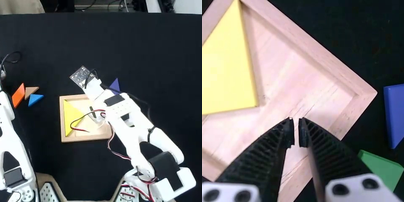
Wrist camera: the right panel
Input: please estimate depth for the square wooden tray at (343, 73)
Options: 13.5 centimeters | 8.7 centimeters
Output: 13.5 centimeters
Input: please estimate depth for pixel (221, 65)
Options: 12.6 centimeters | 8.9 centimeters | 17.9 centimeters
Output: 12.6 centimeters
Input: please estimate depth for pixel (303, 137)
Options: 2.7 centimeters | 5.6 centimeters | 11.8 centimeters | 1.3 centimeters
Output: 11.8 centimeters
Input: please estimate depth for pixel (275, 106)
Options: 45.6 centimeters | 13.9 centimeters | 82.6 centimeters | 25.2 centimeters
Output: 13.9 centimeters
